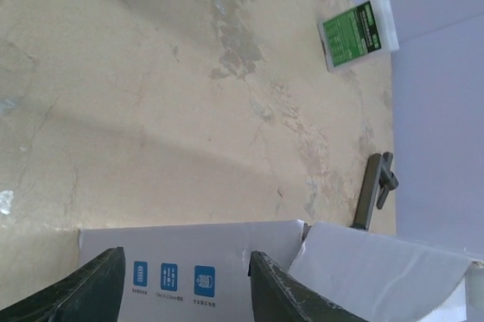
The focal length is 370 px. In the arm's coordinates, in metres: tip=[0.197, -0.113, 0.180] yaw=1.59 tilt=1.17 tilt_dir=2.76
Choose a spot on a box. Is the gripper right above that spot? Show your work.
Box: at (407, 284)
Going straight down, the gripper lands at: (31, 257)
Gap right in the image ≈ 0.051 m
Gap up in the image ≈ -0.010 m
Image right, in the arm's axes = (cos(yaw), sin(yaw)) = (cos(1.59), sin(1.59)) = (-0.019, 1.000)
Image up, in the arm's axes = (-sin(yaw), cos(yaw)) = (-1.000, -0.019)
Move = gap right × image right + gap up × image up = 0.051 × (-0.019, 1.000) + (-0.010) × (-1.000, -0.019) = (0.009, 0.051) m
New position = tip + move = (0.197, -0.113) + (0.009, 0.051) = (0.206, -0.062) m
Length of the move = √(0.009² + 0.051²) = 0.052 m
Lined up (within 0.02 m)? 0.052 ≥ 0.02, so no
